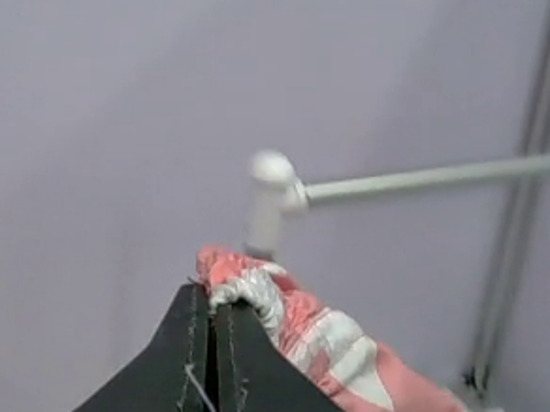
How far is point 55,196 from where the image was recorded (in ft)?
2.341

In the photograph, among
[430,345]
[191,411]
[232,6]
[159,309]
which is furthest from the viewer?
[430,345]

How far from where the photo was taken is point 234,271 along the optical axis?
14.3 cm

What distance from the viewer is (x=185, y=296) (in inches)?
5.40

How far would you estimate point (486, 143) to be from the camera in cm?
96.7

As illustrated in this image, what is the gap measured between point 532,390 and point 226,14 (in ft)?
2.355

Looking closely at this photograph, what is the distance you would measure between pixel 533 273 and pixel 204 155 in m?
0.530

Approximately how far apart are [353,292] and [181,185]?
312 mm

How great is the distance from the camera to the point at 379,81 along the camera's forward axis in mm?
843

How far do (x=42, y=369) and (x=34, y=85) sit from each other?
322mm

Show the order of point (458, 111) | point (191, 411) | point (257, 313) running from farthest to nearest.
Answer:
1. point (458, 111)
2. point (257, 313)
3. point (191, 411)

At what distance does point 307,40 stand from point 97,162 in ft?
0.835

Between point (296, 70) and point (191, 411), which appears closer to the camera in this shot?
point (191, 411)

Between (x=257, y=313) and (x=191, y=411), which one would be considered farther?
(x=257, y=313)

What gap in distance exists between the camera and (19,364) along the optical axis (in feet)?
2.543

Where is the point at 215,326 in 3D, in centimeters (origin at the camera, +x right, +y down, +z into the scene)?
(-1.0, 2.0, 12.0)

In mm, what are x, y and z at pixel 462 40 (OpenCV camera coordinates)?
(218, -194, 876)

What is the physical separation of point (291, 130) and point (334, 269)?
0.213m

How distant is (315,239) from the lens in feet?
2.953

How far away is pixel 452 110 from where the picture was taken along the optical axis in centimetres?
91.4

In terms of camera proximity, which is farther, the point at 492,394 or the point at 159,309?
the point at 492,394

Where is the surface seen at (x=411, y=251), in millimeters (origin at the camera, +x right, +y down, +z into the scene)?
(181, 60, 993)

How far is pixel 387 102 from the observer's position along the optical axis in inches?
33.95
